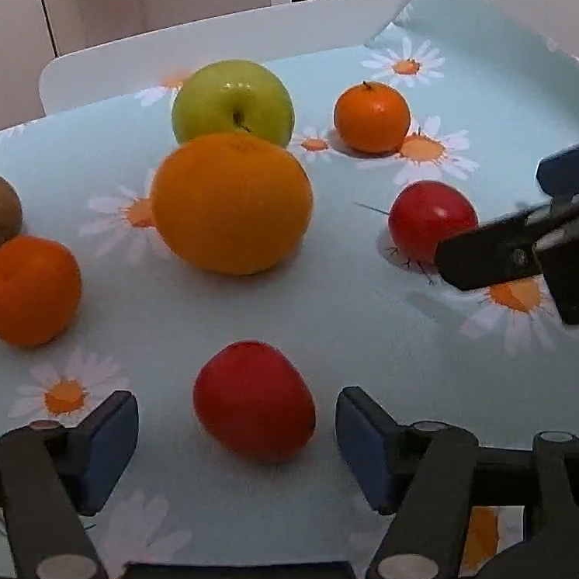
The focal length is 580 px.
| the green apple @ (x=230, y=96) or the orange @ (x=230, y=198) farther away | green apple |
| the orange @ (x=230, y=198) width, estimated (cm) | 5.6 |
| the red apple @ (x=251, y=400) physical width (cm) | 3.5 |
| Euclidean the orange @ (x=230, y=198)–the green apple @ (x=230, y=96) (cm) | 7.1 |
